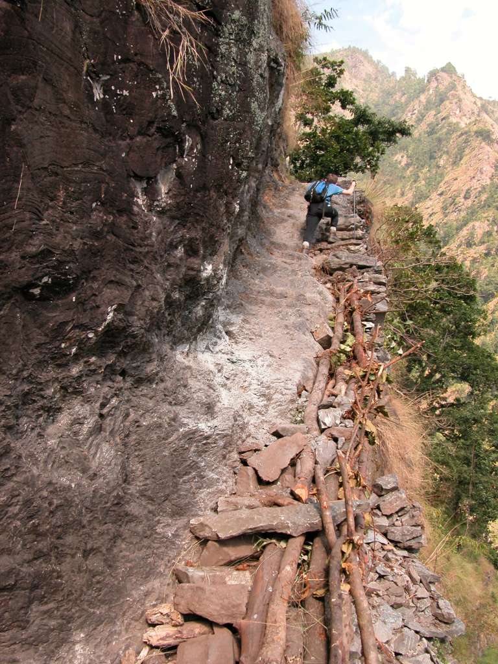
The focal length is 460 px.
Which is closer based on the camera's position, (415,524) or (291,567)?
(291,567)

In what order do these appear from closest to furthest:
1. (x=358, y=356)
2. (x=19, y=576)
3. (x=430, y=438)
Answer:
(x=19, y=576) < (x=358, y=356) < (x=430, y=438)

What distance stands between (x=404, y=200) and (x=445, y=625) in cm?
1152

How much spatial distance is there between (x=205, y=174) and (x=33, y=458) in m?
2.30

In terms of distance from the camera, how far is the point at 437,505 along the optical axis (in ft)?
29.3

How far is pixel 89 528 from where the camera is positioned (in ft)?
9.00

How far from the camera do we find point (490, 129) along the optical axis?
245ft

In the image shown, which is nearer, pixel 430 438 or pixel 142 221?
pixel 142 221

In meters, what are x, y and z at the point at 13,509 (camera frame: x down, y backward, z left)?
(0.94, -2.43, 1.26)

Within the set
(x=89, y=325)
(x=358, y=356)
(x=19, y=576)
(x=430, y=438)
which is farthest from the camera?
(x=430, y=438)

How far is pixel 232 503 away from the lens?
3.41 metres

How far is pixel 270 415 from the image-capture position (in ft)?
13.8

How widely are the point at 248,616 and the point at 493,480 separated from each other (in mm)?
8620

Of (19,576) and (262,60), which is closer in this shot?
(19,576)

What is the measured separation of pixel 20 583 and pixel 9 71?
2604 millimetres

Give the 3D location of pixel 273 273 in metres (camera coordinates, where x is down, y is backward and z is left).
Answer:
(-0.76, -5.99, -0.32)

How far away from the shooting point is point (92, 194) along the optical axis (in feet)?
8.87

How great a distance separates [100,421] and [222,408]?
44.2 inches

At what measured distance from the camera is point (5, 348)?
246cm

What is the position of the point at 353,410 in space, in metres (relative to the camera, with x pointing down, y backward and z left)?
(0.77, -4.44, -1.02)

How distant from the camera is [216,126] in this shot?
3520 millimetres

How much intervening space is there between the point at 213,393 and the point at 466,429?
333 inches

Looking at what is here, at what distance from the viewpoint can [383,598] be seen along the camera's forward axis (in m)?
3.19
